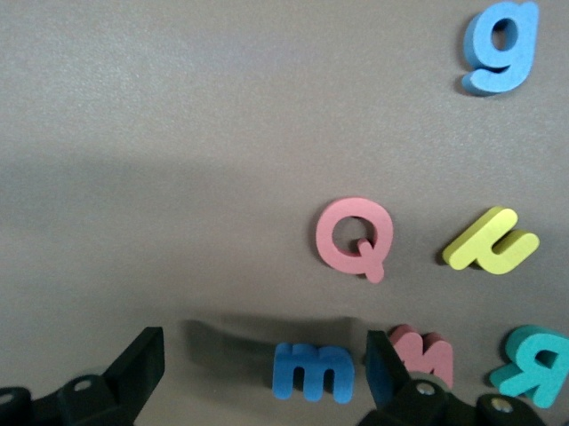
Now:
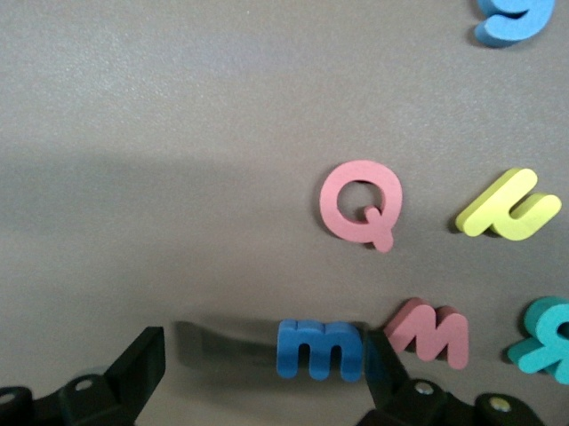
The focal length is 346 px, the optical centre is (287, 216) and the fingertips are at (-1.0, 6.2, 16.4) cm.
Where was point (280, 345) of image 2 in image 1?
[276, 367]
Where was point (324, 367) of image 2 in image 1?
[317, 390]
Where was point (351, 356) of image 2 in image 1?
[343, 379]
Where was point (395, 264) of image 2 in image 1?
[385, 293]
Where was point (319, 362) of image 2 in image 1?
[313, 385]
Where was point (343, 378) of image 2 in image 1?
[335, 400]
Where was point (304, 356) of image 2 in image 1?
[298, 379]
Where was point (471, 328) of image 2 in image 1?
[456, 354]
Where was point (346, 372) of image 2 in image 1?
[338, 394]
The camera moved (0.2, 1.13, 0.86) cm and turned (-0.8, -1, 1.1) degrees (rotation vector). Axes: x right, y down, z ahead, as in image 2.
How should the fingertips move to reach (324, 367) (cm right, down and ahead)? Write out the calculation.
In image 1: (317, 390)
Lens distortion: small
With the camera's turn undone = (317, 390) rotated by (0.8, 1, -1.1) degrees = (326, 384)
Parallax in y = 384 − 367 = 17 px
Pixels from centre = 384 − 216 = 168 px
Depth = (focal length × move down − pixels from centre × move ahead) ÷ parallax = (346 × 1.13 − 168 × 0.86) ÷ 17 = (390.98 − 144.48) ÷ 17 = 246.5 ÷ 17 = 14.5 cm
Right of the camera = (x − centre x) × depth ÷ focal length = (324 − 287) × 14.5 ÷ 346 = 1.6 cm
Down from the camera = (y − centre y) × depth ÷ focal length = (367 − 216) × 14.5 ÷ 346 = 6.3 cm
Offset = (right, down, depth) − fingertips = (1.6, 6.3, 14.5) − (-1.0, 6.2, 16.4) = (2.6, 0.1, -1.9) cm
Would the fingertips close on that exact spot? maybe
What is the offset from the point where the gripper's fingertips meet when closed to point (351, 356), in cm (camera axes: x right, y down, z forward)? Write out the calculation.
In image 1: (343, 379)
Lens distortion: small, but the parallax is too slight for a reliable depth
Estimated depth ≈ 14.5 cm
Right of the camera = (x − centre x) × depth ÷ focal length = (351 − 287) × 14.5 ÷ 346 = 2.7 cm
Down from the camera = (y − centre y) × depth ÷ focal length = (356 − 216) × 14.5 ÷ 346 = 5.9 cm
Offset = (right, down, depth) − fingertips = (2.7, 5.9, 14.5) − (-1.0, 6.2, 16.4) = (3.7, -0.3, -1.9) cm
Would the fingertips close on that exact spot? maybe
